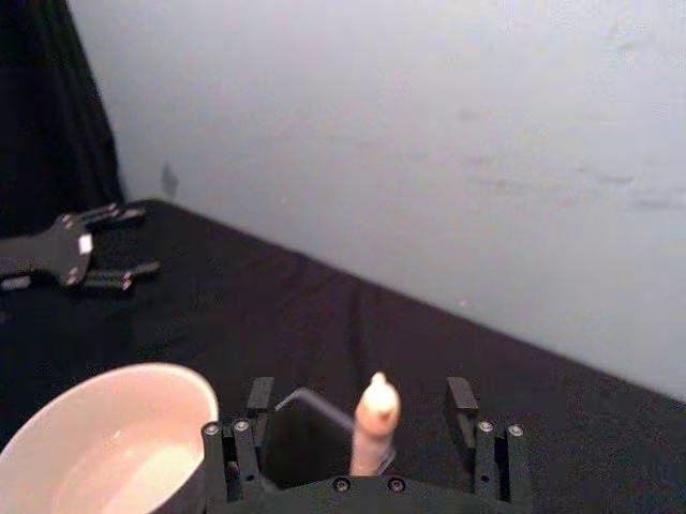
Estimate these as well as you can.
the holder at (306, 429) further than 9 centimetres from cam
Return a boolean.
true
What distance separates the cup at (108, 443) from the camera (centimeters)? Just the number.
31.2
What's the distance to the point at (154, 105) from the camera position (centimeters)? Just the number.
74.2
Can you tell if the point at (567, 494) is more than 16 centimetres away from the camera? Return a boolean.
true
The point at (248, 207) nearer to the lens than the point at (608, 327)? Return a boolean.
false
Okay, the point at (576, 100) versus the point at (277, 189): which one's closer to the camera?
point at (576, 100)
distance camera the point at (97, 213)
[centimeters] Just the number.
40.9
